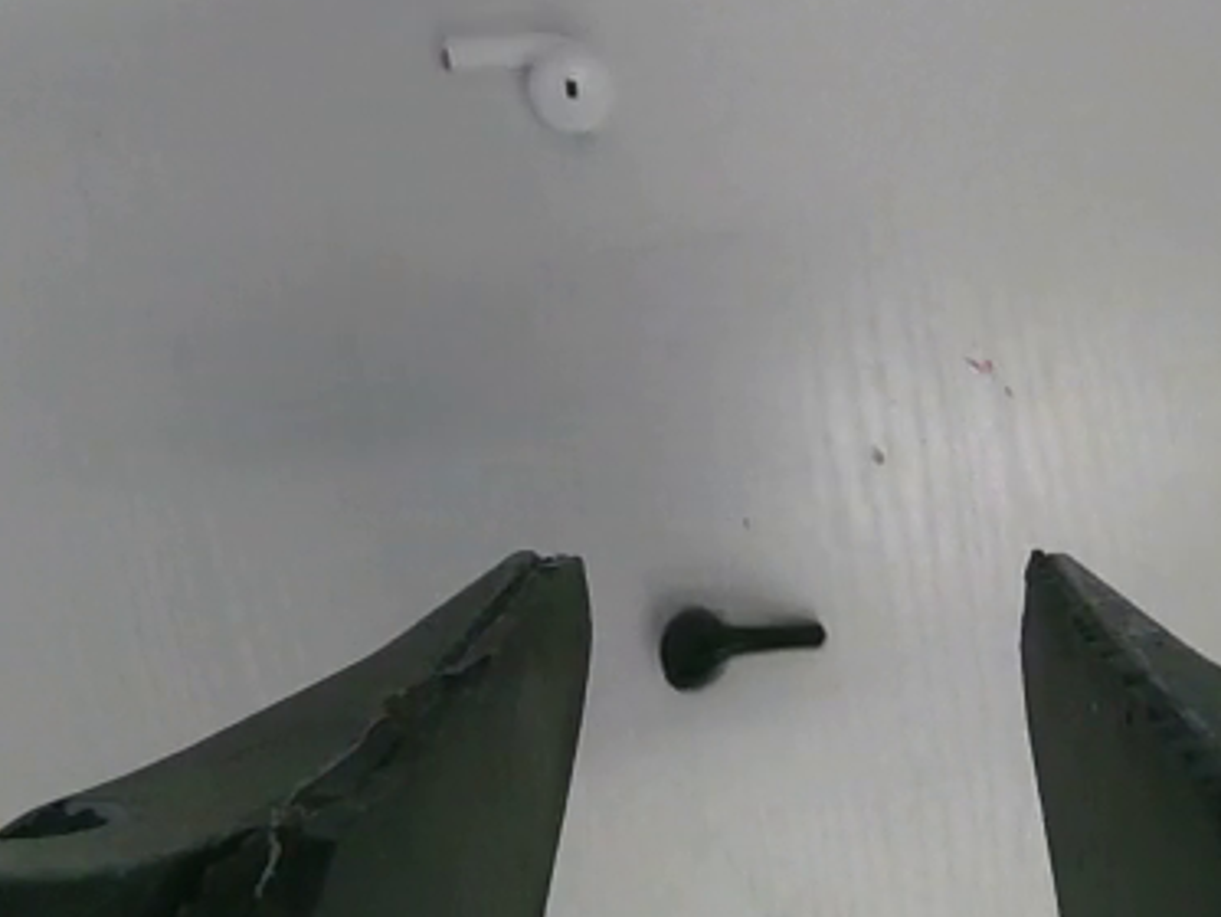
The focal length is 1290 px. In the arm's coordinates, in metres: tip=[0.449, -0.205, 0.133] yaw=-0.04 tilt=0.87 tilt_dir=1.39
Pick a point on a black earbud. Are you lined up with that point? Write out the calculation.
Black earbud: pixel (698, 643)
Going straight down, the gripper lands at: (715, 508)
Error right in the picture ≈ -0.003 m
Error up in the picture ≈ -0.026 m
Picture right, in the arm's axes = (cos(yaw), sin(yaw)) = (cos(-0.04), sin(-0.04)) = (0.999, -0.040)
Picture up, in the arm's axes = (-sin(yaw), cos(yaw)) = (0.040, 0.999)
Move = error right · picture right + error up · picture up = -0.003 · (0.999, -0.040) + (-0.026) · (0.040, 0.999) = (-0.004, -0.026) m
New position = tip + move = (0.449, -0.205) + (-0.004, -0.026) = (0.445, -0.231) m
Length of the move = √((-0.004)² + (-0.026)²) = 0.026 m
Lined up (within 0.02 m)? 0.026 ≥ 0.02, so no
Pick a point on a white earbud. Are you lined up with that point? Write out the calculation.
White earbud: pixel (567, 83)
Going straight down, the gripper lands at: (715, 508)
Error right in the picture ≈ -0.028 m
Error up in the picture ≈ 0.082 m
Picture right, in the arm's axes = (cos(yaw), sin(yaw)) = (cos(-0.04), sin(-0.04)) = (0.999, -0.040)
Picture up, in the arm's axes = (-sin(yaw), cos(yaw)) = (0.040, 0.999)
Move = error right · picture right + error up · picture up = -0.028 · (0.999, -0.040) + 0.082 · (0.040, 0.999) = (-0.025, 0.083) m
New position = tip + move = (0.449, -0.205) + (-0.025, 0.083) = (0.424, -0.122) m
Length of the move = √((-0.025)² + 0.083²) = 0.087 m
Lined up (within 0.02 m)? 0.087 ≥ 0.02, so no
